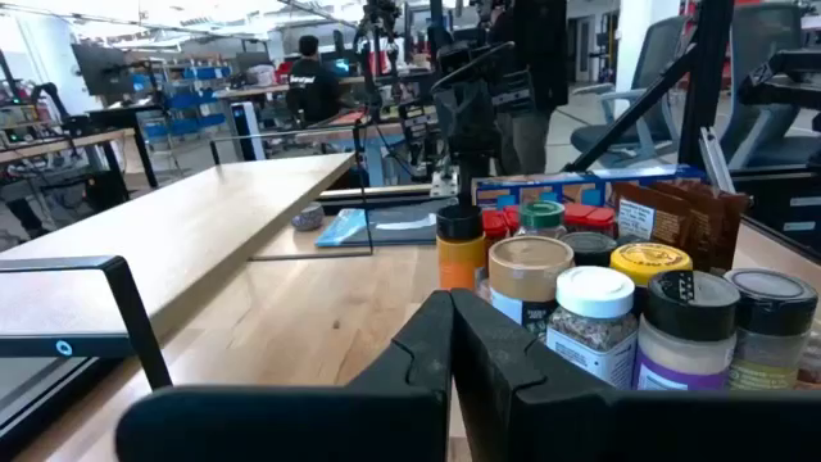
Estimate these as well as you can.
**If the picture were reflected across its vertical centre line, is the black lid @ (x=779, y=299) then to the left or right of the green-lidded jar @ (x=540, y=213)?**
left

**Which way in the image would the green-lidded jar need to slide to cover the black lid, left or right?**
right

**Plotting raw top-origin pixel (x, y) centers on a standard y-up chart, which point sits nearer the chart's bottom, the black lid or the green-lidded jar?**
the green-lidded jar

